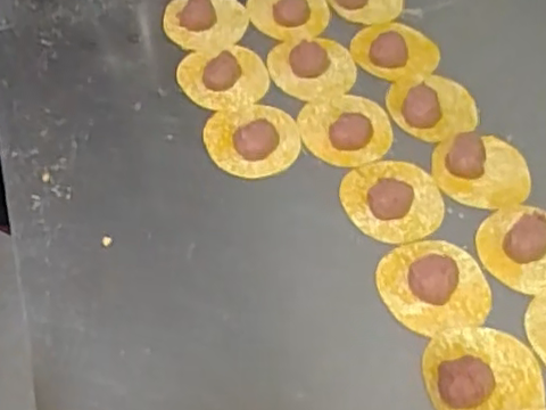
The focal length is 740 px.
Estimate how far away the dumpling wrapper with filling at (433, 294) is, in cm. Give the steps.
Edge pixels: (376, 289), (490, 289)
Actual span ≈ 8.6 cm
Apparent span = 490 - 376 = 114 px
Distance from the camera = focal length × actual span / apparent span = 740 × 8.6 / 114 = 55.8 cm
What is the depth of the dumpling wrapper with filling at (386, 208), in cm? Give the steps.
Edge pixels: (339, 201), (444, 201)
Actual span ≈ 8.6 cm
Apparent span = 444 - 339 = 105 px
Distance from the camera = focal length × actual span / apparent span = 740 × 8.6 / 105 = 60.6 cm
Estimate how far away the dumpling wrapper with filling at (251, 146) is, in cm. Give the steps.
Edge pixels: (202, 142), (301, 142)
Actual span ≈ 8.5 cm
Apparent span = 301 - 202 = 99 px
Distance from the camera = focal length × actual span / apparent span = 740 × 8.5 / 99 = 63.5 cm
